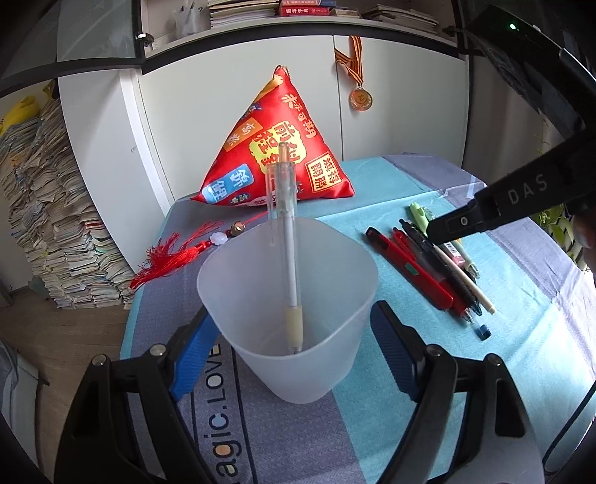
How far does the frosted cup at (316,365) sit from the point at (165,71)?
about 65.5 centimetres
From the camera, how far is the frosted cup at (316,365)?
about 8.0 centimetres
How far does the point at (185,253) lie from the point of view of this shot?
about 24.0 centimetres
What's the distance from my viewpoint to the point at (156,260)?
about 24.3 centimetres
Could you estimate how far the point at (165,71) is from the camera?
about 37.3 centimetres
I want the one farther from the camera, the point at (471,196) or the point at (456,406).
the point at (471,196)
